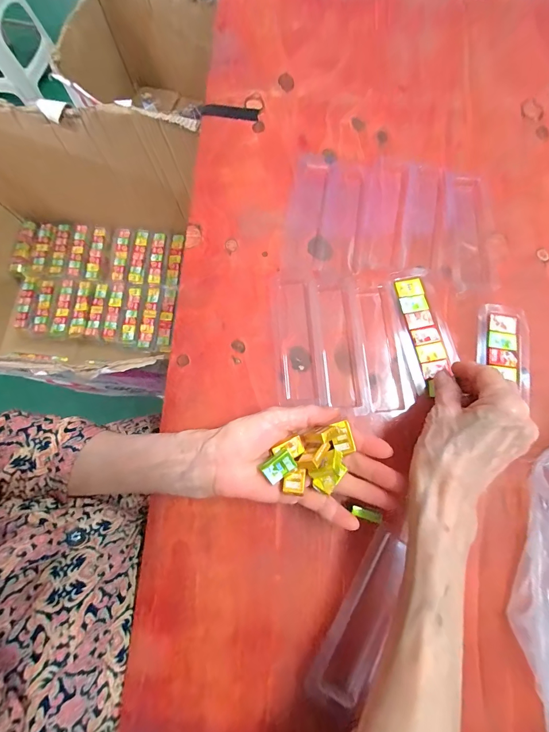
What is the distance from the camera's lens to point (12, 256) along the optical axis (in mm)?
736

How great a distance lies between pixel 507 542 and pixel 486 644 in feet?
0.267

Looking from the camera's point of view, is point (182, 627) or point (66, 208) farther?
point (66, 208)

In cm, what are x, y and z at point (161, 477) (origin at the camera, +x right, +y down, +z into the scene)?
(-9.2, 9.1, 26.0)

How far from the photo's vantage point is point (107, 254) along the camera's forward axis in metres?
0.723

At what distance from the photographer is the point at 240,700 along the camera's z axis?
0.822ft

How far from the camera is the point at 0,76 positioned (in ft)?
4.143

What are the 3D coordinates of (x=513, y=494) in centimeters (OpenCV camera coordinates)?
(21.5, 11.6, 28.8)

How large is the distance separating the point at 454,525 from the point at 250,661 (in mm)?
197

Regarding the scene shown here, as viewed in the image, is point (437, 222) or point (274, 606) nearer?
point (274, 606)

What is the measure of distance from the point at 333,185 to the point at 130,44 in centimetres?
146.7

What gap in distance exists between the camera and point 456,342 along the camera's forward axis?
311 millimetres

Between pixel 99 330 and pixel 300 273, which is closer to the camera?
pixel 300 273

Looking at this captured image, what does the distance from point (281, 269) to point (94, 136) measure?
0.472m

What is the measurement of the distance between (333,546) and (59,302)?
0.719m

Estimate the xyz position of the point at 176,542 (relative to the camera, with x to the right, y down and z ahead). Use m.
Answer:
(-0.084, 0.151, 0.275)

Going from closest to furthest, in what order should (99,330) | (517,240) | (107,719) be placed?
(107,719) → (517,240) → (99,330)

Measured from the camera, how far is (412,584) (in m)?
0.200

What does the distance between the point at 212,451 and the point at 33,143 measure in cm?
66.7

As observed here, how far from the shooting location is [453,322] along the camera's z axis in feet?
1.043

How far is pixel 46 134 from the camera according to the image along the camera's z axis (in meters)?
0.541

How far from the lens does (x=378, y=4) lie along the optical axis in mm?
443

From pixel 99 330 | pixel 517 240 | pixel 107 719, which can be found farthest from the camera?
pixel 99 330
